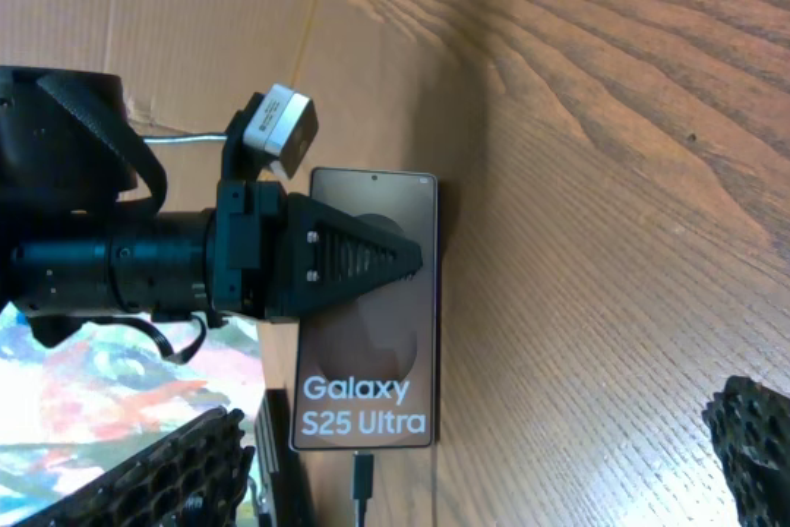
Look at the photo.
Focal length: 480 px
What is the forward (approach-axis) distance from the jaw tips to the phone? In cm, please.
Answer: 15.0 centimetres
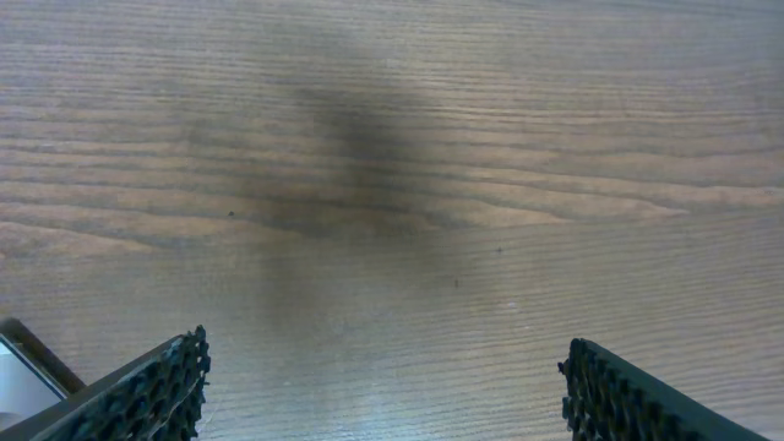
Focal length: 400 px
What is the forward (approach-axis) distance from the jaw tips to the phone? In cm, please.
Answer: 6.8 centimetres
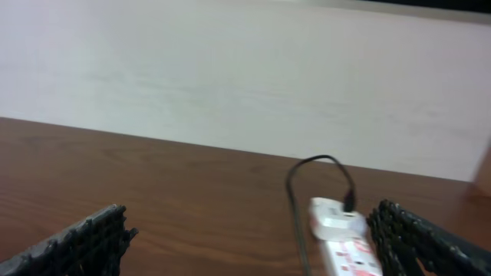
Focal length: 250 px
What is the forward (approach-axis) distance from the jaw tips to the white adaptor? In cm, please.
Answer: 19.0 centimetres
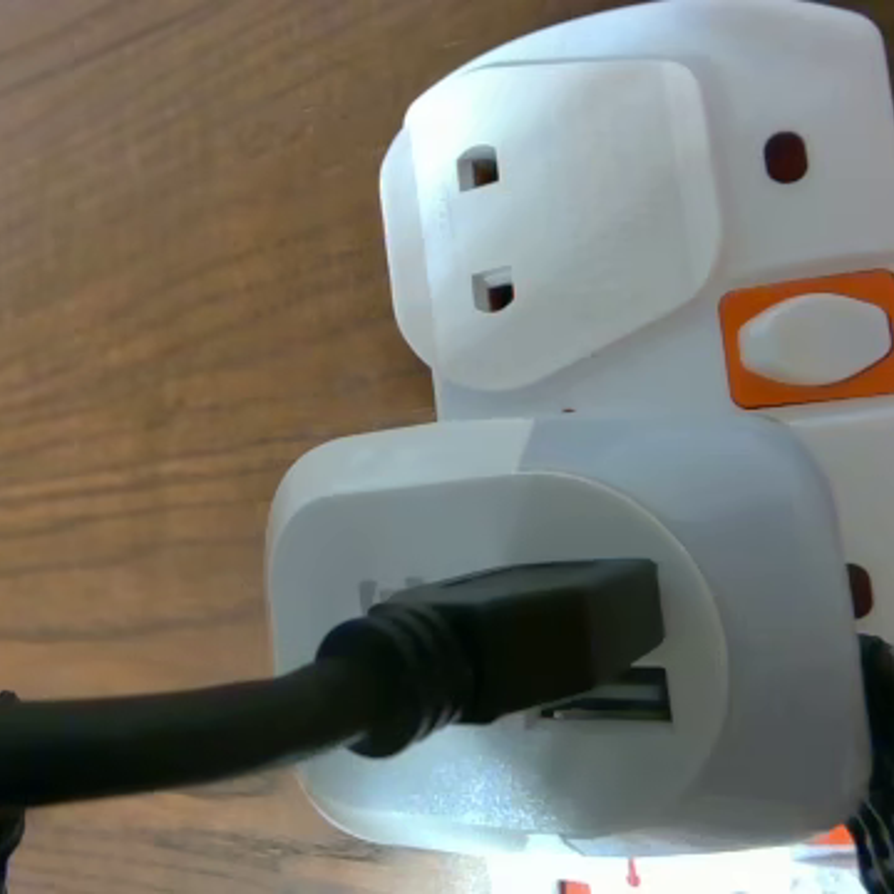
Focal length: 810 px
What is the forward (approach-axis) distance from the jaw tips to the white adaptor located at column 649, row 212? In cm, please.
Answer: 3.6 centimetres
